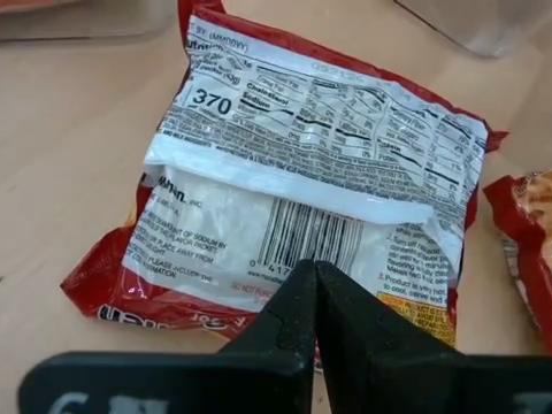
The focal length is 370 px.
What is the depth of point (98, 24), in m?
0.144
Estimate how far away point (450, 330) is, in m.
0.118
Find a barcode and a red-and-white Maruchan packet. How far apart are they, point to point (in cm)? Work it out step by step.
Barcode: pixel (303, 235), depth: about 11.6 cm
Red-and-white Maruchan packet: pixel (297, 173), depth: about 12.0 cm
Gap across the image: about 2.0 cm
Depth gap = 12.0 - 11.6 = 0.4 cm
Distance = sqrt(gap across the image^2 + depth gap^2) = sqrt(2.0^2 + 0.4^2) = 2.0 cm
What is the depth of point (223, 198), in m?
0.115
